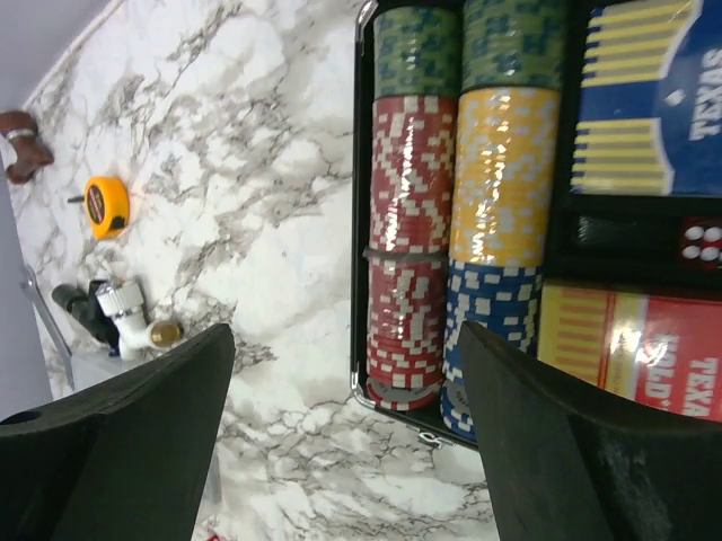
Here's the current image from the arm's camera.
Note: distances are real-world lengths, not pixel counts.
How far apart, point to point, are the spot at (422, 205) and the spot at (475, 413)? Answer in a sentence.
The 3D distance between the spot at (422, 205) and the spot at (475, 413) comes to 3.9 inches.
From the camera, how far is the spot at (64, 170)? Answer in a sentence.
The camera sees the spot at (64, 170) at a depth of 20.8 inches.
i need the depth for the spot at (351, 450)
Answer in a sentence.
From where the picture was taken, the spot at (351, 450) is about 11.9 inches away.
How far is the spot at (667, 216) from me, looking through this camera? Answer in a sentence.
The estimated depth of the spot at (667, 216) from the camera is 6.1 inches.
